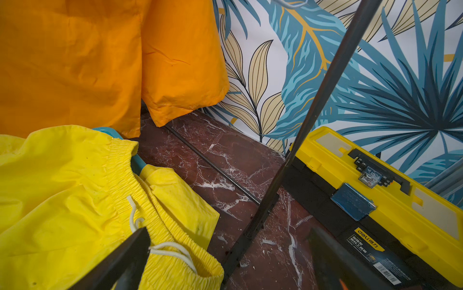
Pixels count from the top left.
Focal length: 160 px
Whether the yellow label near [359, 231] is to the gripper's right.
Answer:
yes
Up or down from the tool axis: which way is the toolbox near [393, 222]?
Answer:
down
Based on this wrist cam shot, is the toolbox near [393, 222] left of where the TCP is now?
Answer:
no
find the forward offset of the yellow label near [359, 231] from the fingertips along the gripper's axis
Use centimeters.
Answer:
approximately 19.1 cm
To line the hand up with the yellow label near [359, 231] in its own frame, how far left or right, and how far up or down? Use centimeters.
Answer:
right by 30.3 cm; down by 25.0 cm
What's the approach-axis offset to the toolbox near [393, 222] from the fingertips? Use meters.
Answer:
approximately 0.157 m
